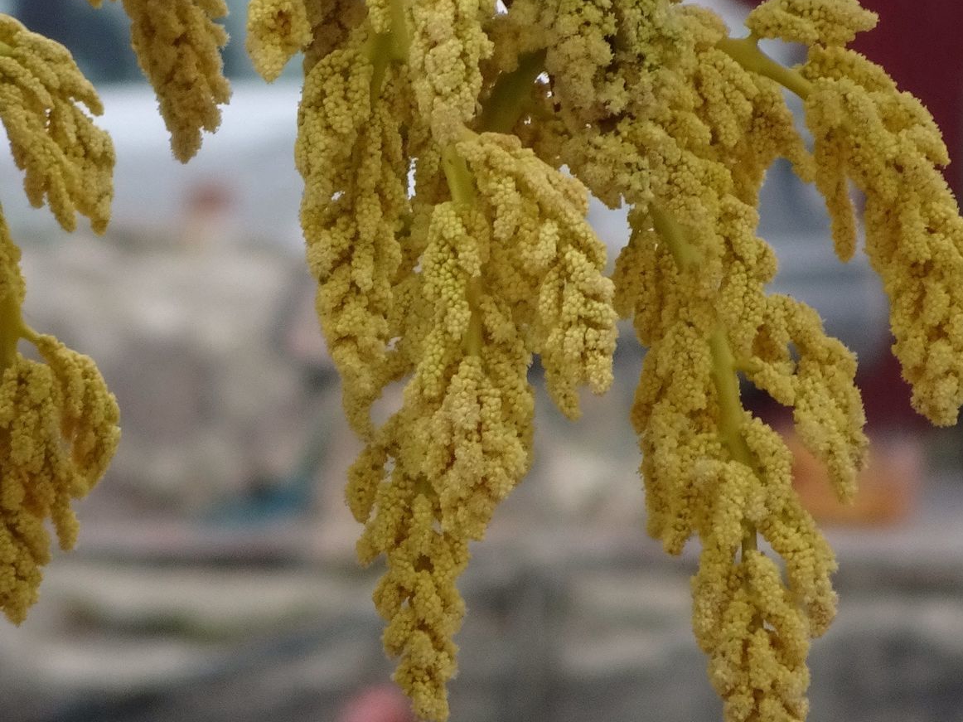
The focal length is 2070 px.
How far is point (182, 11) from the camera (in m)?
0.650
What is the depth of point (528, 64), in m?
0.593
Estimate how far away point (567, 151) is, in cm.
58.3
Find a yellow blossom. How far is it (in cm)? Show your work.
Location: (901, 220)
Edges: (844, 48), (961, 404)
Size in pixels = sqrt((961 - 844)^2 + (404 - 48)^2) = 375 px
Physical size: about 10.5 cm
Distance = focal length * physical size / size in pixels = 2070 * 10.5 / 375 = 58.0 cm
